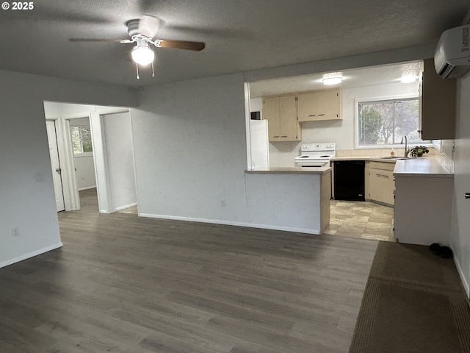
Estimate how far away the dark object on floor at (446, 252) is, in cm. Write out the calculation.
Edge pixels: (438, 252), (452, 252)
True size: about 15.5 cm
Size in pixels = 452 - 438 = 14 px
Focal length: about 310 px
Distance from the camera = focal length * true size / size in pixels = 310 * 15.5 / 14 = 343.2 cm
